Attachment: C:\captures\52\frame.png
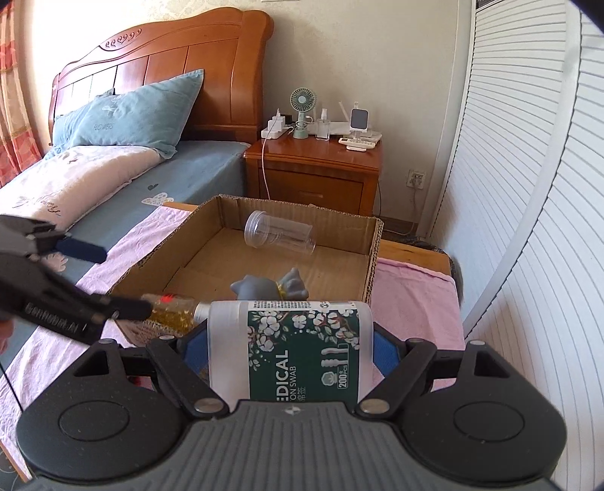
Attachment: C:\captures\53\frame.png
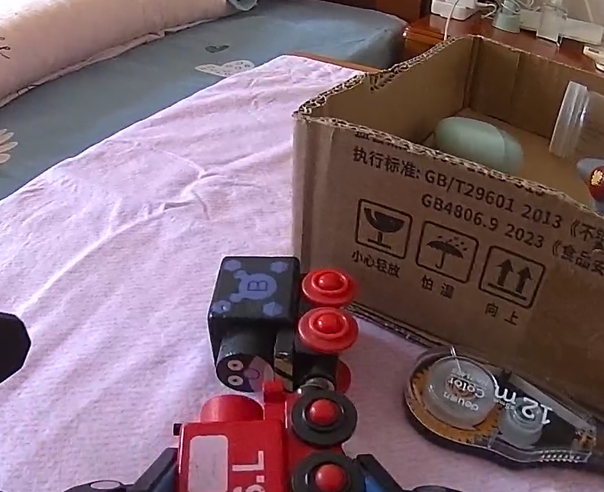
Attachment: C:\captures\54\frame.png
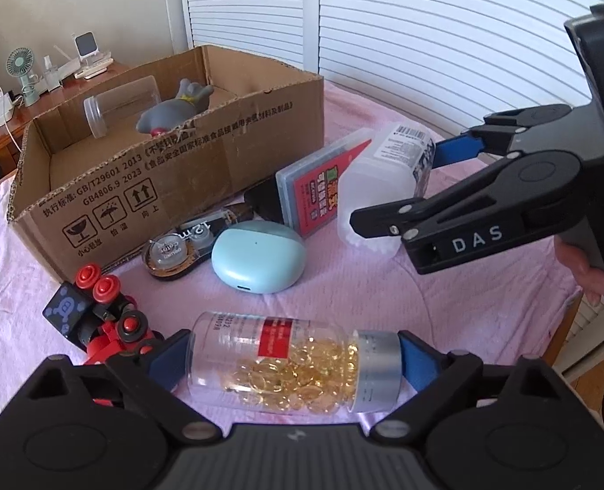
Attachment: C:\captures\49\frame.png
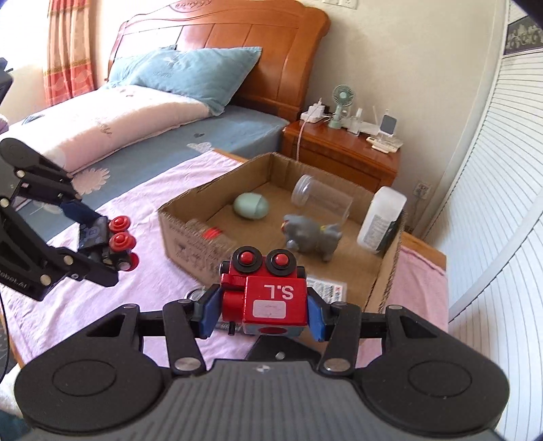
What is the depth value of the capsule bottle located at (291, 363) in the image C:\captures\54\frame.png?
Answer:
0.123 meters.
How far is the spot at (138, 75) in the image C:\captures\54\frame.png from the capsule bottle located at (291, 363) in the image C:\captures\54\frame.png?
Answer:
0.397 meters.
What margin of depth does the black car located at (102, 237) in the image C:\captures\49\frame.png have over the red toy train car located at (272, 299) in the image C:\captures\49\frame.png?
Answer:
0.036 meters.
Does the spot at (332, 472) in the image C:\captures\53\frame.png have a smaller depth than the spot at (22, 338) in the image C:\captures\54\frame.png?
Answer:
Yes.
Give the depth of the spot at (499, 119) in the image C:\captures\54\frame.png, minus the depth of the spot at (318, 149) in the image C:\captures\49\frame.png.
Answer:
-0.742 meters.
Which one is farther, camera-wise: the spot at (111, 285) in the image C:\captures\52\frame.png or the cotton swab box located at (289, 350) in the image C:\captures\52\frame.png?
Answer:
The spot at (111, 285) in the image C:\captures\52\frame.png.
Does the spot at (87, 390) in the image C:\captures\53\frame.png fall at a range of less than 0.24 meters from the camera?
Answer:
Yes.
